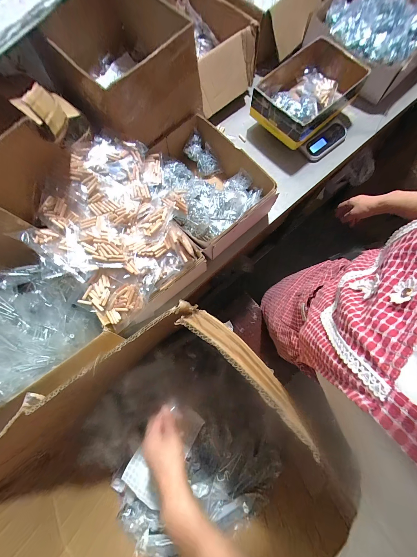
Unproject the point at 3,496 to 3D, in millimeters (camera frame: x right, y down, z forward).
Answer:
(-333, 355, 351)

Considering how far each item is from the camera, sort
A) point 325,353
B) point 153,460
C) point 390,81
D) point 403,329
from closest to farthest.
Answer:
point 403,329 → point 325,353 → point 153,460 → point 390,81

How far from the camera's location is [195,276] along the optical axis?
1.793ft

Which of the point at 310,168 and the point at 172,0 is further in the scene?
the point at 172,0

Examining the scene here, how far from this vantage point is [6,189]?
0.382 metres

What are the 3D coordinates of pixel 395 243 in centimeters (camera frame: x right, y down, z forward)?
(22.5, -4.2, 26.0)

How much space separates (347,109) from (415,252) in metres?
0.638

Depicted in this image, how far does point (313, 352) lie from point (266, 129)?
0.614m

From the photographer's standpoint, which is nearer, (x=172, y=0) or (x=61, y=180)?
(x=61, y=180)

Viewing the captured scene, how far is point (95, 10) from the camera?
557 mm

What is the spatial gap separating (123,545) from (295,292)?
2.358 ft

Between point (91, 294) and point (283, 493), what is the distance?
0.628 m

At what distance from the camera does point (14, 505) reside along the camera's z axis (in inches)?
14.48

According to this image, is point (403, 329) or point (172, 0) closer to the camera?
point (403, 329)

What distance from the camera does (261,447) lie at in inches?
23.31

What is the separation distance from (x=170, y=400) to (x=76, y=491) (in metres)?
0.270

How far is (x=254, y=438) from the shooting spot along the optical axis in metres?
0.608

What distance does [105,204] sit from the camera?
1.401 ft

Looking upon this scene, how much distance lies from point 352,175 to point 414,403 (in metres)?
1.234

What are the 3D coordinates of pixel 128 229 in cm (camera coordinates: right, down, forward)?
(-16.3, -9.9, 43.6)

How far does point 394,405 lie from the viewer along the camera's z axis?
16.6cm

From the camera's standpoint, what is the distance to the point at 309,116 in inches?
22.79

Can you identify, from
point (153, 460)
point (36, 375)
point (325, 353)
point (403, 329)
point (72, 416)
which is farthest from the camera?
point (72, 416)
